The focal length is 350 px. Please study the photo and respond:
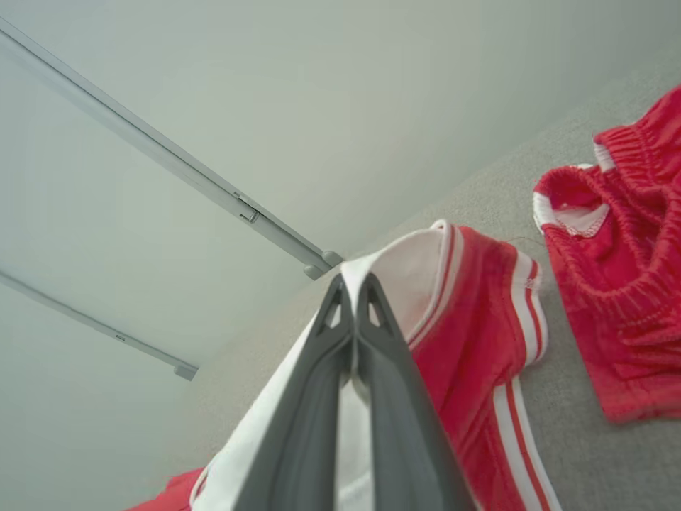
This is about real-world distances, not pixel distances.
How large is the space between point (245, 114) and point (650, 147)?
0.60 meters

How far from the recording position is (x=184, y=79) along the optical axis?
58.3 cm

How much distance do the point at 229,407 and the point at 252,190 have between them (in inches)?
18.82

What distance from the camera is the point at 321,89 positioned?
569mm

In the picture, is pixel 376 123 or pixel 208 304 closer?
pixel 376 123

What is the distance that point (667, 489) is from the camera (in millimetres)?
117

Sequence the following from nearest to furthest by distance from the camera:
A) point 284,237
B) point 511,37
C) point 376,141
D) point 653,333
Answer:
point 653,333 → point 511,37 → point 376,141 → point 284,237

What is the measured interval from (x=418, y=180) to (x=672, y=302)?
57.2cm

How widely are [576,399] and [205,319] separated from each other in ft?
3.78

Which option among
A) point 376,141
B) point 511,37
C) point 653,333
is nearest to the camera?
point 653,333

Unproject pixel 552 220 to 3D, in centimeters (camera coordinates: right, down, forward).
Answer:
(11.5, -1.9, 18.8)

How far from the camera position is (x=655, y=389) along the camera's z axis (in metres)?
0.12

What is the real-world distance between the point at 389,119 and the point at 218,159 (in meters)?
0.35

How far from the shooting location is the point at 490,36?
0.47 m

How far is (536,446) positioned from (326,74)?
1.819ft

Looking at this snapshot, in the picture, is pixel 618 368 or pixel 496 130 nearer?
pixel 618 368

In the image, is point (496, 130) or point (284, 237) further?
point (284, 237)

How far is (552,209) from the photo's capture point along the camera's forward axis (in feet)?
0.64

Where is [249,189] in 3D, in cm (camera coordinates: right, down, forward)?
(-19.6, -14.3, 75.5)

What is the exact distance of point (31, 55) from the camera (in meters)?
0.56

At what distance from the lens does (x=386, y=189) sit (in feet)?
2.28

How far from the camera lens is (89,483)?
1100 millimetres

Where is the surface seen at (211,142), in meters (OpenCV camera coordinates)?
(-0.250, -0.219, 0.674)
